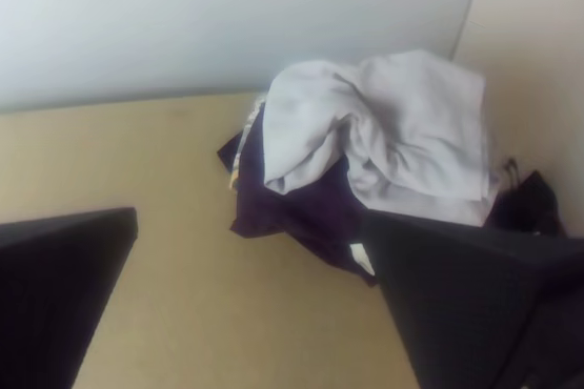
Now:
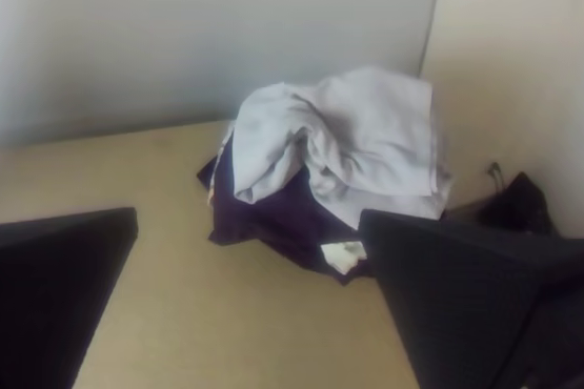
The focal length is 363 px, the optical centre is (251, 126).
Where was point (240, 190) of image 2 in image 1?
[271, 179]
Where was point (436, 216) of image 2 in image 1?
[479, 222]
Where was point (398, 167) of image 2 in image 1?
[446, 166]
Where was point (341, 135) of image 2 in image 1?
[387, 125]
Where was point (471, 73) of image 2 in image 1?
[502, 64]
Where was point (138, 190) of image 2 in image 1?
[150, 170]
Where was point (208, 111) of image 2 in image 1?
[229, 83]
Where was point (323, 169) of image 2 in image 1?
[366, 162]
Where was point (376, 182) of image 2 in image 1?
[422, 180]
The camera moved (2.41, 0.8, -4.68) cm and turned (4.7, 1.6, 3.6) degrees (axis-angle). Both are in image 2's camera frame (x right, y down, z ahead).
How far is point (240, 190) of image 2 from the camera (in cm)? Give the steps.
Same point in image 1: (271, 179)
Lens distortion: small
Corrected for the turn = (271, 179) rotated by (-4.7, -1.6, -3.6) degrees = (265, 209)
Shift in x = 265 − 240 = 25 px
Pixels from centre = 265 − 251 = 14 px
Depth = (focal length × move right − pixels from centre × move ahead) / shift = (363 × 2.41 − 14 × (-4.68)) / 25 = (874.83 − (-65.52)) / 25 = 940.35 / 25 = 37.6 cm
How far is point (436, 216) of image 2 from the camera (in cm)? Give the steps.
Same point in image 1: (479, 222)
Lens distortion: too large to triangulate
Estimated depth ≈ 32.0 cm
